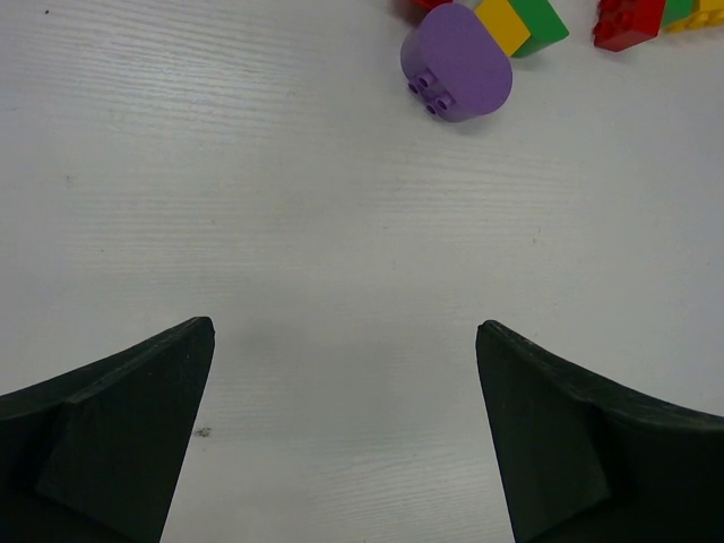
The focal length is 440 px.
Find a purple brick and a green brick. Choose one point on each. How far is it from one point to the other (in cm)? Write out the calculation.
Purple brick: at (456, 68), depth: about 23.6 cm
Green brick: at (549, 19), depth: about 24.3 cm
Difference across the image: about 6.2 cm
Depth difference = 24.3 - 23.6 = 0.7 cm
Distance = sqrt(difference across the image^2 + depth difference^2) = sqrt(6.2^2 + 0.7^2) = 6.2 cm
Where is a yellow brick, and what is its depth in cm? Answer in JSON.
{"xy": [506, 27], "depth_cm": 23.8}
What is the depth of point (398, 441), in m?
0.304
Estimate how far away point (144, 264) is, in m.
0.247
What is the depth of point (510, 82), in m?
0.244
